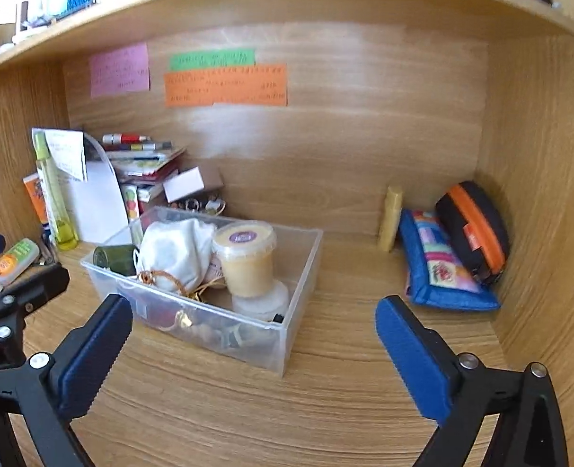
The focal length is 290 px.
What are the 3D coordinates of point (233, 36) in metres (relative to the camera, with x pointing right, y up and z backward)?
(-0.073, 0.294, -0.362)

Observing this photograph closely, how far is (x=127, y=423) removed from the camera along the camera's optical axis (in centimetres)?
19.7

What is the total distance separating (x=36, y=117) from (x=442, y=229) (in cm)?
73.2

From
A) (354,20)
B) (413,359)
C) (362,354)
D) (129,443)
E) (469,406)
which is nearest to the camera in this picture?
(469,406)

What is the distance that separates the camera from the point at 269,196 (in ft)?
1.608

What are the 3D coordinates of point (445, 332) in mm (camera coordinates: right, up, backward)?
(195, -121, -306)

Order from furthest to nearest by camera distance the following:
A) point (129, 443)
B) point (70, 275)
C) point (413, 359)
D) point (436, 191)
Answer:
point (436, 191) > point (70, 275) > point (129, 443) > point (413, 359)

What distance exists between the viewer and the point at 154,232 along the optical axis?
315 millimetres

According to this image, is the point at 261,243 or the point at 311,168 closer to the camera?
the point at 261,243

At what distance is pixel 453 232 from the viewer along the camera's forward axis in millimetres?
335

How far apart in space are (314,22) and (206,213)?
0.332 m

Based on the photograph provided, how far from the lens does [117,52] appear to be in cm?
38.5

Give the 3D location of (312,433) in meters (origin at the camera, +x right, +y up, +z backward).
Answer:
(0.027, -0.174, -0.212)

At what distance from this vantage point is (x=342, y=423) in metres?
0.221

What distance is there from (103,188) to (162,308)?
0.806 feet

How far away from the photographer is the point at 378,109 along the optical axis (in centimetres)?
39.2

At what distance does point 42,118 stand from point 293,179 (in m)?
0.508

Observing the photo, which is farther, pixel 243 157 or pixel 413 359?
pixel 243 157

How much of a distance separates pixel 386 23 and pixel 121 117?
0.482m

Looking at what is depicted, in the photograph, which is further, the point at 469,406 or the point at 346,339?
the point at 346,339

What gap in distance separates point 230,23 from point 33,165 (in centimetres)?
44.6

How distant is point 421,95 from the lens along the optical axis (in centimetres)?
36.7

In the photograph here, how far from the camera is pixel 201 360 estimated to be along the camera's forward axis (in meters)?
0.276
